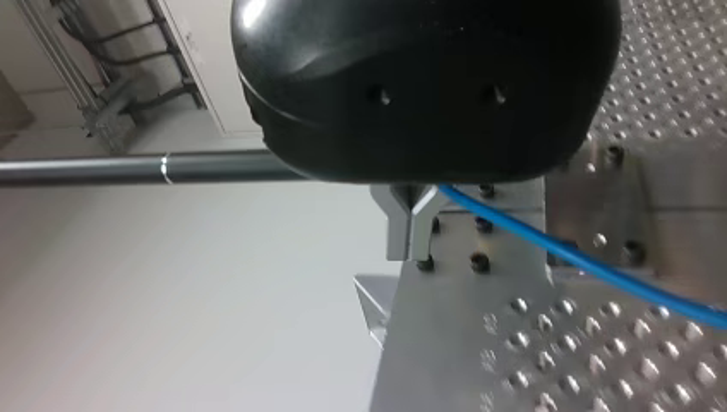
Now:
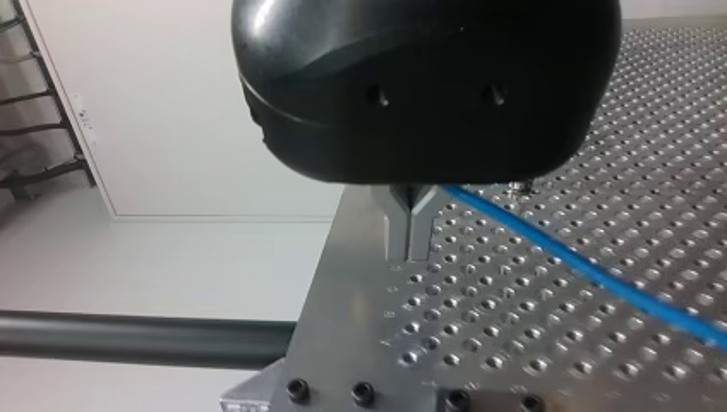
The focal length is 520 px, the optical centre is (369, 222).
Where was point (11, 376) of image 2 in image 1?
[159, 267]
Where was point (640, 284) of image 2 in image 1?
[710, 83]
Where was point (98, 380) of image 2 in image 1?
[231, 266]
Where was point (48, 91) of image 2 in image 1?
[154, 20]
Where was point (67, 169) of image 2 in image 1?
[176, 93]
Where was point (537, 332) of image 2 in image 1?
[623, 119]
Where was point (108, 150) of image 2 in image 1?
[213, 70]
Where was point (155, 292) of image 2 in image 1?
[267, 195]
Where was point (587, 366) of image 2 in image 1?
[661, 135]
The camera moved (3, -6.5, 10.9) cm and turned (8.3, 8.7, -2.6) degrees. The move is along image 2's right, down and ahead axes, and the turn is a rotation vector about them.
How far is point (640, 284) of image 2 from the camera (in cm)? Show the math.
In image 1: (710, 83)
Lens distortion: small
Without the rotation = (710, 83) rotated by (-8.3, -8.7, 2.6) degrees = (604, 181)
Parallax in y = 181 - 284 = -103 px
Pixels from centre = 181 - 222 = -41 px
Depth = (focal length × move down - pixels from centre × move ahead) / parallax = (520 × (-6.5) - (-41) × 10.9) / (-103) = (-3380 - (-446.9)) / (-103) = -2933.1 / (-103) = 28.5 cm
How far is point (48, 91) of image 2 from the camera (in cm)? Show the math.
In image 1: (154, 20)
Lens distortion: small
Without the rotation = (154, 20) rotated by (-8.3, -8.7, 2.6) degrees = (76, 80)
Parallax in x = 76 - 48 = 28 px
Pixels from centre = 76 - 369 = -293 px
Depth = (focal length × move right - pixels from centre × move ahead) / parallax = (520 × 3 - (-293) × 10.9) / 28 = (1560 - (-3193.7)) / 28 = 4753.7 / 28 = 169.8 cm
